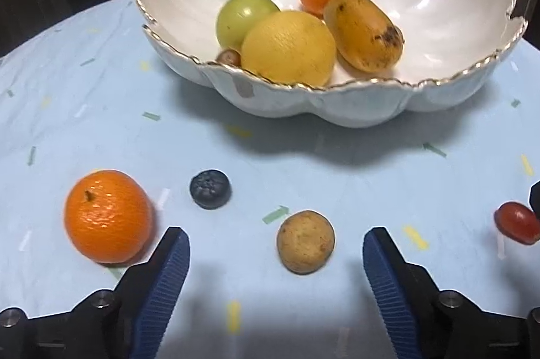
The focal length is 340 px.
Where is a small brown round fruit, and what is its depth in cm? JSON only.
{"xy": [306, 240], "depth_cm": 13.9}
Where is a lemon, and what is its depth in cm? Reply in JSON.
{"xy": [288, 46], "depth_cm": 17.5}
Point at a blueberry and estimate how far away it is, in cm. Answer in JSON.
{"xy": [210, 188], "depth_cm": 17.2}
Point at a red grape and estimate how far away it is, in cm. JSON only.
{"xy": [519, 223], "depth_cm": 14.0}
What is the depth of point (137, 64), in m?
0.264
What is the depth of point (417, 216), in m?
0.162
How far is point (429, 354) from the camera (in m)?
0.061
